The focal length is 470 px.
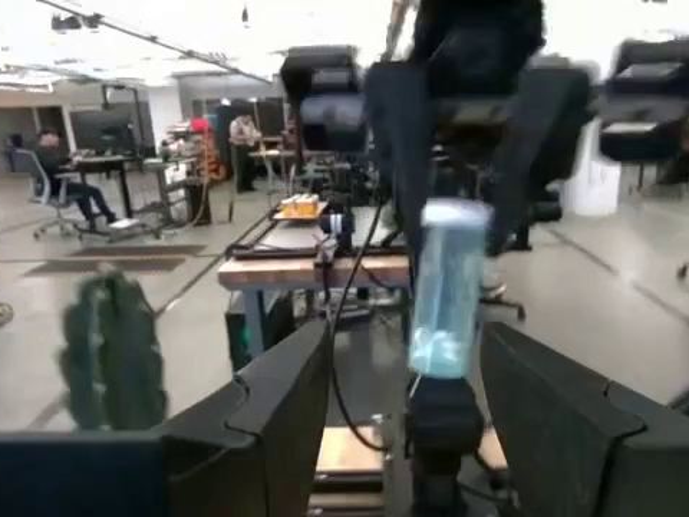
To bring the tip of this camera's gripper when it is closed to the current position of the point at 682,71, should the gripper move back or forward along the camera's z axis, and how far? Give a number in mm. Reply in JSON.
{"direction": "forward", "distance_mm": 88}

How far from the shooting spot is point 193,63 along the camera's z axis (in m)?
5.225

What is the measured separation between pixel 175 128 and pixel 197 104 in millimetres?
375

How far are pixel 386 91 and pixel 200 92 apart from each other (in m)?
5.779

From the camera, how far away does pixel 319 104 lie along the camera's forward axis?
233 mm

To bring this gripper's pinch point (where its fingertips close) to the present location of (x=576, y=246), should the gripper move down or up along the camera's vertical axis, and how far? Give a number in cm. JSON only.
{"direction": "up", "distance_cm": 13.7}

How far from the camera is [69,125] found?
5119 mm

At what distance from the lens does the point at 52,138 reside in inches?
201.58

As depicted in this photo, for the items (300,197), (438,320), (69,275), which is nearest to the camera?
(438,320)

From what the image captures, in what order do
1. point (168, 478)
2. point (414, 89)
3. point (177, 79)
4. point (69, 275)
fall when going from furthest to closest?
point (177, 79), point (69, 275), point (414, 89), point (168, 478)

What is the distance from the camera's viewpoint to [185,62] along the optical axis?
5199 millimetres

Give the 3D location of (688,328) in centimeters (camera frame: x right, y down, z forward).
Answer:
(207.5, 42.0, 265.9)

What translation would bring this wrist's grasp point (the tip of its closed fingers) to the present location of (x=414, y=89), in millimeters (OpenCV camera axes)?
(13, -92, 90)

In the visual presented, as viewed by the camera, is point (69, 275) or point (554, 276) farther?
point (69, 275)

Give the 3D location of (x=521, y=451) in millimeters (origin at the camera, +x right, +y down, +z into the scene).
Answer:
(33, 35, 83)

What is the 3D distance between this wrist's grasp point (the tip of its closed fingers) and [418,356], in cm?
4.1

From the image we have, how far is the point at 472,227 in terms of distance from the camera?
0.139 metres

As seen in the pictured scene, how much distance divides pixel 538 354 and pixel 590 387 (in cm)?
1.5

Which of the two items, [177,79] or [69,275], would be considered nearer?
[69,275]

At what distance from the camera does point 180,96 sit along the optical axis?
5386 mm

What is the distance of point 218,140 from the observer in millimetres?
5634

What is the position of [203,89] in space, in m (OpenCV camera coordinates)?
(-1.609, -1.932, 5.424)

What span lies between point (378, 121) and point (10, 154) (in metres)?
6.331

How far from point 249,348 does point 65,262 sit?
3.709 meters

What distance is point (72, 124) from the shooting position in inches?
200.56

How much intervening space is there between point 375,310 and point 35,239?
4555mm

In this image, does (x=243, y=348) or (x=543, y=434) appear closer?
(x=543, y=434)
